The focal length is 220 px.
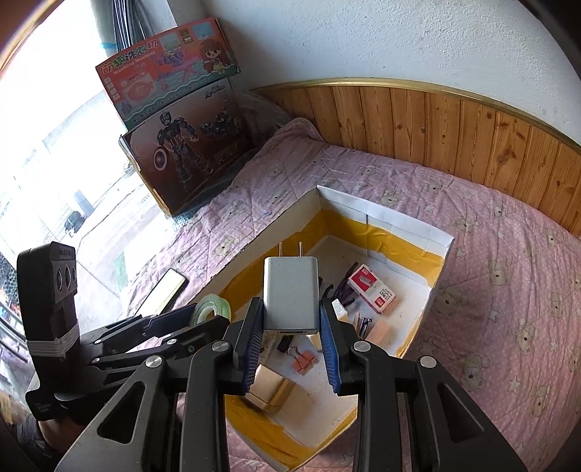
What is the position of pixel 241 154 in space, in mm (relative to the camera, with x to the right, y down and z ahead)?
(-190, -356, 806)

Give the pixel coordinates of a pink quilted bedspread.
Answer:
(508, 272)

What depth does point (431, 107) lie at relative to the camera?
1.221 feet

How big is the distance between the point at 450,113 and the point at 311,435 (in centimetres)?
66.1

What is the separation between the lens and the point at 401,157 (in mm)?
538

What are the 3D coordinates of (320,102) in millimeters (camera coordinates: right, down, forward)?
(92, -441, 582)

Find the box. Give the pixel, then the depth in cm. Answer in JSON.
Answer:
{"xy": [385, 214], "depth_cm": 27.4}

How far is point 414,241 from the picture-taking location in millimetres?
265

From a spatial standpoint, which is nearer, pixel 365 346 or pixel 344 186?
pixel 365 346

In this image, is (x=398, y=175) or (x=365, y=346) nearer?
(x=365, y=346)

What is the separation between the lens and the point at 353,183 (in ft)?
1.697

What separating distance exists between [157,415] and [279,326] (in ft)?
0.245

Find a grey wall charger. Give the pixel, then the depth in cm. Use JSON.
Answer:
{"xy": [291, 291], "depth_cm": 11.7}

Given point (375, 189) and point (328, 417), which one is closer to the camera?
point (328, 417)

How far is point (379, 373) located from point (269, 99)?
34.05 inches

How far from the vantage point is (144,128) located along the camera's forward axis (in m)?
0.480

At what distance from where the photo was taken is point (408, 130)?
46.5 centimetres

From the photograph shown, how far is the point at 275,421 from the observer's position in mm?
232

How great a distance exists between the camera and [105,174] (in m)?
2.744

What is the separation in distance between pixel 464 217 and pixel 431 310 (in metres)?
0.235
